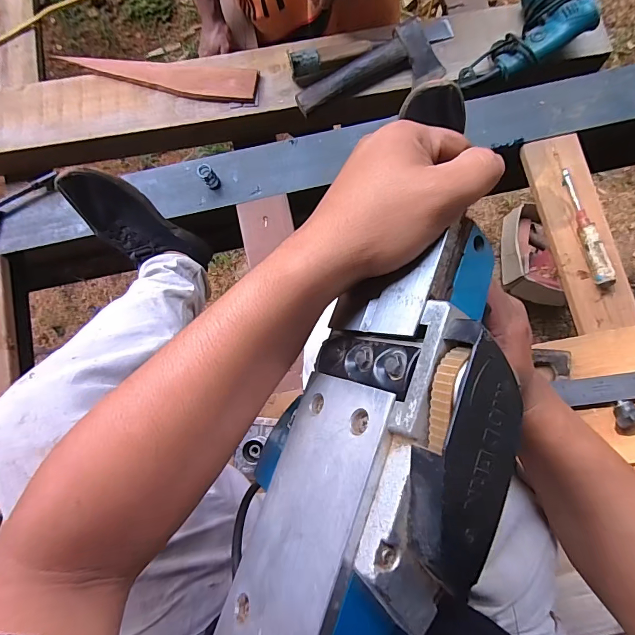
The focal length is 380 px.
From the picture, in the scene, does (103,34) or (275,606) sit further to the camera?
(103,34)

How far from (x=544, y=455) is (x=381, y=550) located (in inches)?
8.01

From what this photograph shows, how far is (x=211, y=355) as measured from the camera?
199mm

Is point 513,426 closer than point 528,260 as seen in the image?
Yes

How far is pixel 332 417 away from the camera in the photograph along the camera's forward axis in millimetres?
211

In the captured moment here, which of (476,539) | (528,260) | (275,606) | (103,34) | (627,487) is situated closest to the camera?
(476,539)

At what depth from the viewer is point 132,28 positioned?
6.216 feet

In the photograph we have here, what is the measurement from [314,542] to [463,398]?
0.100 meters

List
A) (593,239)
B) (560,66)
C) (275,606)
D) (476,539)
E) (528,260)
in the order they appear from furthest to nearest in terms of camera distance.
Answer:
(528,260) → (560,66) → (593,239) → (275,606) → (476,539)

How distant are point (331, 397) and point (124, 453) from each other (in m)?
0.111

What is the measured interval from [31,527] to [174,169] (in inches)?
24.76

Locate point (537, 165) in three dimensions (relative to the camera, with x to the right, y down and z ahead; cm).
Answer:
(37.4, -25.8, 65.0)

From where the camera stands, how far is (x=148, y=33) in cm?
188.9

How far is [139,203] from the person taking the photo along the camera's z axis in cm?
61.3

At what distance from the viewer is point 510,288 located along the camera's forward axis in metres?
1.457

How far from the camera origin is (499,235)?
1593 millimetres

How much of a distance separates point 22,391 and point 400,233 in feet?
1.099

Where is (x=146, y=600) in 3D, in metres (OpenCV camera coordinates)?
(-0.137, 0.228, 0.308)

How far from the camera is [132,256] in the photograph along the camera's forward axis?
2.065 ft

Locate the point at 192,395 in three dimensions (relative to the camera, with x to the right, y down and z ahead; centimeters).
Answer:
(-6.5, 4.0, 19.7)

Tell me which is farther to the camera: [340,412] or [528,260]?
[528,260]

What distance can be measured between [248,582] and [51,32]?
268.5cm

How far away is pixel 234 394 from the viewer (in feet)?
0.682
